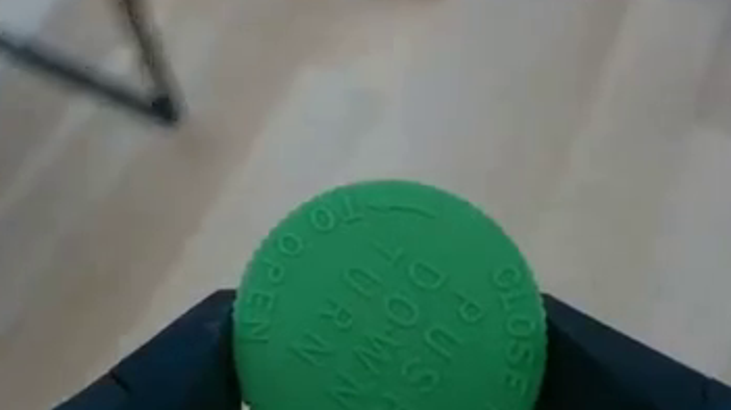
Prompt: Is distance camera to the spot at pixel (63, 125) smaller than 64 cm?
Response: yes

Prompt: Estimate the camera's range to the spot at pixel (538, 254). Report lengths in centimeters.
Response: Estimated at 32.0 cm.

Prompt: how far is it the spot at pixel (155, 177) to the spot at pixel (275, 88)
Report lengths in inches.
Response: I get 3.1 in.

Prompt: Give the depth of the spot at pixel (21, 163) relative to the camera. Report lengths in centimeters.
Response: Somewhere near 31.8 cm.

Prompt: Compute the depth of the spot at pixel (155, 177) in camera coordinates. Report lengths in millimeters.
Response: Maybe 321 mm.

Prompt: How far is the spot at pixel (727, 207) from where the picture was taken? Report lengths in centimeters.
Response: Its depth is about 33.9 cm.

